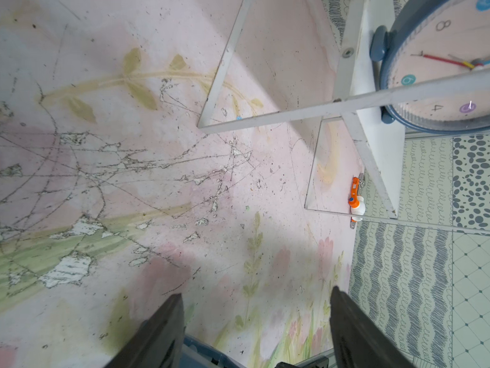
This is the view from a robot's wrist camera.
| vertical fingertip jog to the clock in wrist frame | 106 millimeters up |
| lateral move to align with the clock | 130 millimeters right |
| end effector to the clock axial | 113 millimeters |
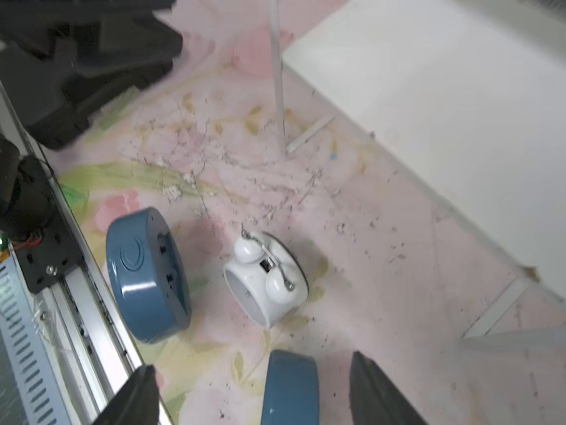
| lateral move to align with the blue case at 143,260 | 95 millimeters left |
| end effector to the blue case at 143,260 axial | 166 millimeters |
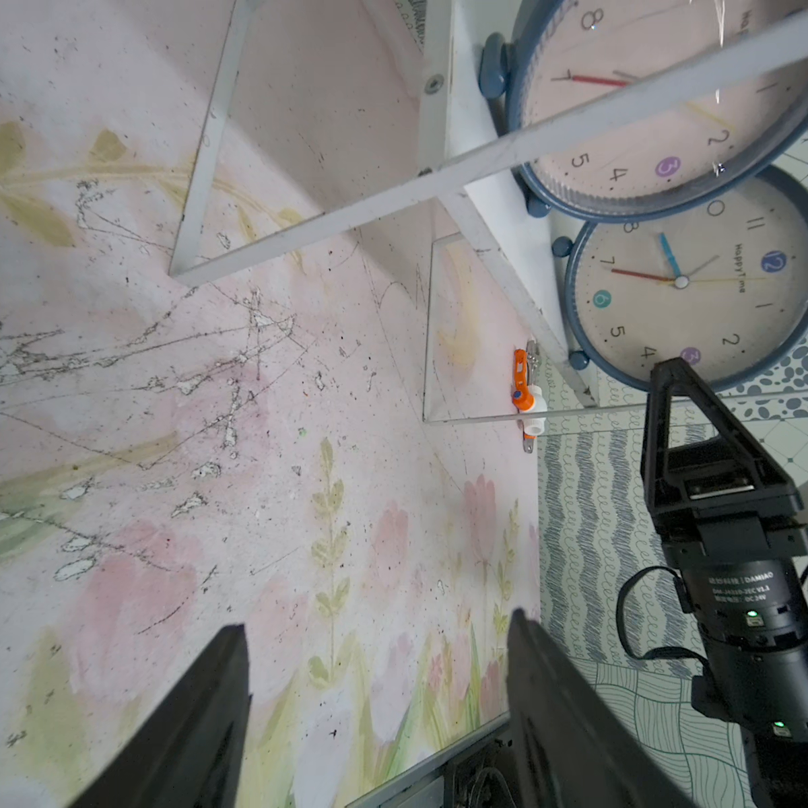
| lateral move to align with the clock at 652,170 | 130 millimeters right |
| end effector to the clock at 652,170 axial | 176 millimeters |
